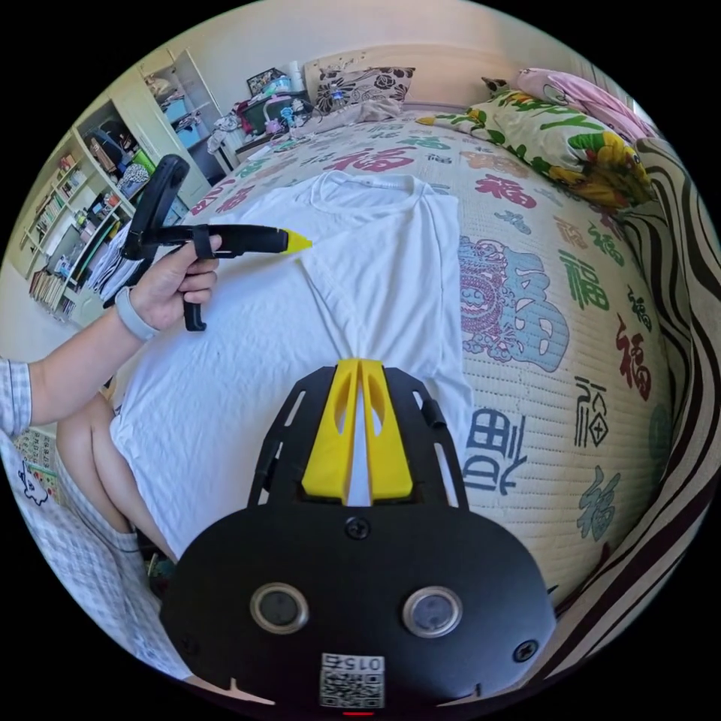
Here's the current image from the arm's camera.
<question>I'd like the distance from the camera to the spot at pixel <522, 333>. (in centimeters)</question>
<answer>17.8 cm</answer>
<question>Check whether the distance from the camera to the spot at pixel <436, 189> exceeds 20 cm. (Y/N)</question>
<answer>Y</answer>
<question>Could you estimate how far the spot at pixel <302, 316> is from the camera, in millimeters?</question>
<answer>226 mm</answer>
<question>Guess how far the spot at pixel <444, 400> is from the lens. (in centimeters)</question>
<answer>17.1 cm</answer>
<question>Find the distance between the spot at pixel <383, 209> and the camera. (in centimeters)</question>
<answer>27.0 cm</answer>
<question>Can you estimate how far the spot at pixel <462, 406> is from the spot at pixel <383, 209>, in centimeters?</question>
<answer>29.5 cm</answer>
